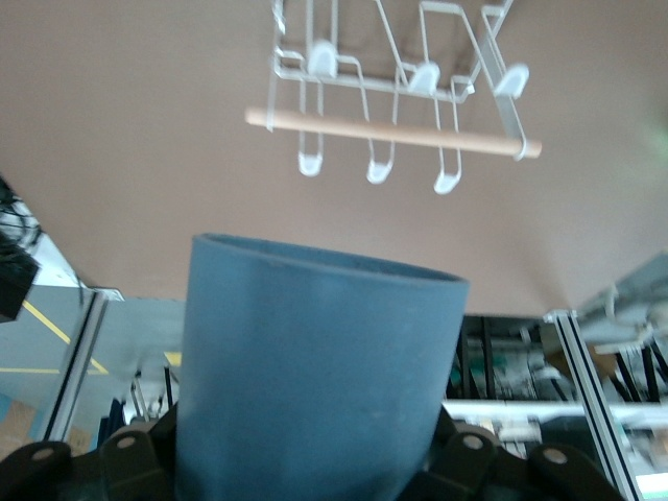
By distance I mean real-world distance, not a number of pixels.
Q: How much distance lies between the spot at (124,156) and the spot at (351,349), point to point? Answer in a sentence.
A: My estimate is 59.2 centimetres.
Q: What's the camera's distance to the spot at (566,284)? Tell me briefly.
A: Somewhere near 91.8 centimetres.
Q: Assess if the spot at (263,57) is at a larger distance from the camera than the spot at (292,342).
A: Yes
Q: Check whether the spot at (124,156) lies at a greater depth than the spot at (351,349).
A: Yes
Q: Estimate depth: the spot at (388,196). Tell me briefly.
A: Depth: 66.1 centimetres.
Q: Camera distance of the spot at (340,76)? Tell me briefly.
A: Depth: 47.5 centimetres.
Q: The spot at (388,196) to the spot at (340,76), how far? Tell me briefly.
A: Straight line: 23.2 centimetres.
